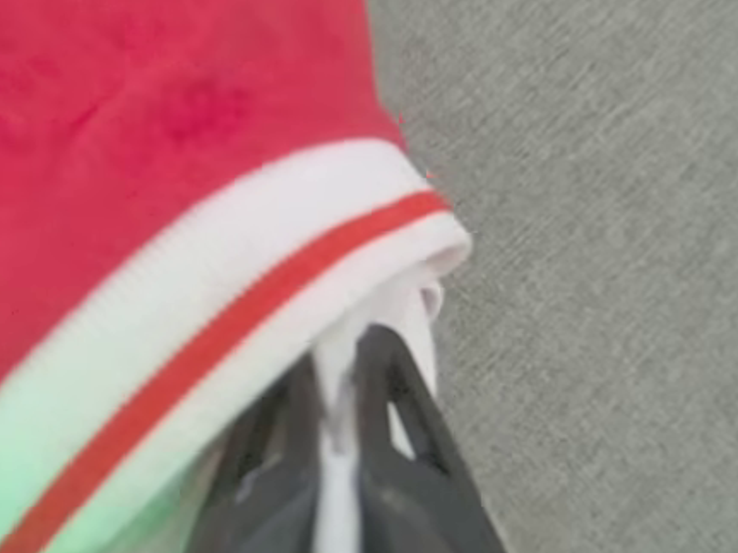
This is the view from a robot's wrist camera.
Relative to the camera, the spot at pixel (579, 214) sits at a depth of 16.7 cm.
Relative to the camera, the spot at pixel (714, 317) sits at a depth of 17.5 cm.
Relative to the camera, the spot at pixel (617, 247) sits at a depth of 16.9 cm.
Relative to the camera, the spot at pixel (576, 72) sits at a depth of 17.1 cm.
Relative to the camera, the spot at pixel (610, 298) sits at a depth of 16.8 cm.
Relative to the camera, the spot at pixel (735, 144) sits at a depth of 18.1 cm.
